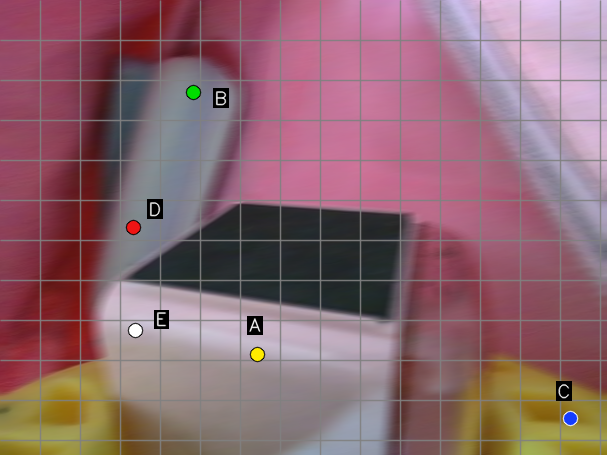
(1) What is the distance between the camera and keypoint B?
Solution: about 22.2cm
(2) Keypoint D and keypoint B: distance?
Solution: about 8.6cm
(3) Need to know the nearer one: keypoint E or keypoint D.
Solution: keypoint E
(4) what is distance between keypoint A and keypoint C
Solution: about 5.3cm
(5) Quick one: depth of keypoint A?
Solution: about 5.7cm
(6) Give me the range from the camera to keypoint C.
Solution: about 6.3cm
